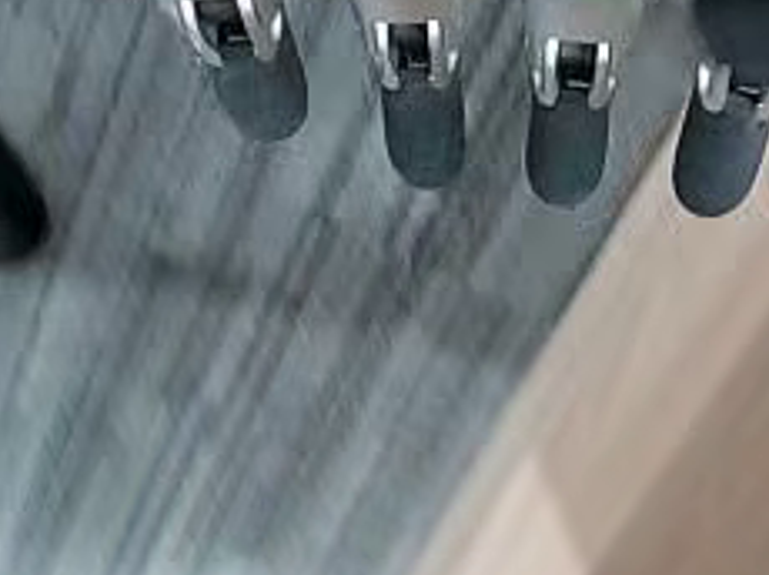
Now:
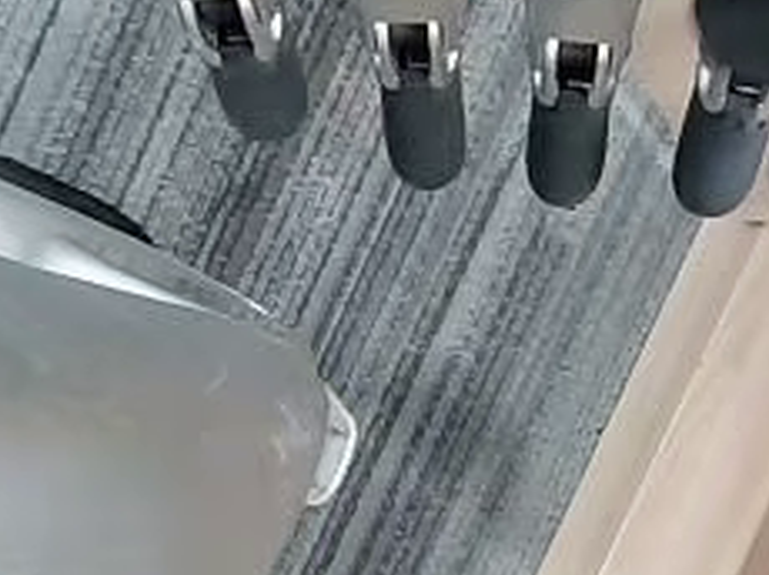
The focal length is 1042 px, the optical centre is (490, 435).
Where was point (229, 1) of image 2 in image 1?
on the gripper
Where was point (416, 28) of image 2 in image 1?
on the gripper
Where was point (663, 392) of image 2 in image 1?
out of view
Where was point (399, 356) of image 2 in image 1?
out of view
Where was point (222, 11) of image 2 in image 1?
on the gripper
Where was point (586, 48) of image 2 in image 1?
on the gripper
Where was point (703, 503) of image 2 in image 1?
out of view
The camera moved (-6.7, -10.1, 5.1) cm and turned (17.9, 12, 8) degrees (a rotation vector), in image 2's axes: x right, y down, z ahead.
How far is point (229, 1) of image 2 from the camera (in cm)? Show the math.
Same point in image 1: it moves with the camera, so can't triangulate
Depth by eye: about 13.8 cm
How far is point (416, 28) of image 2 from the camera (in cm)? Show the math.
Same point in image 1: it moves with the camera, so can't triangulate
Depth by eye: about 14.9 cm
